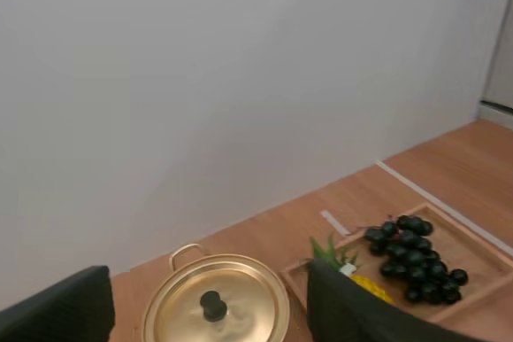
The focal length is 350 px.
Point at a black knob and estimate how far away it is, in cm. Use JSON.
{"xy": [214, 307], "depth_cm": 36.8}
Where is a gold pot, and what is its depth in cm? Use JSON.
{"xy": [214, 327], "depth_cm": 37.5}
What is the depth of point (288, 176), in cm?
60.4
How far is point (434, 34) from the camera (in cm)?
56.3
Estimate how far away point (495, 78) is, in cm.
68.0
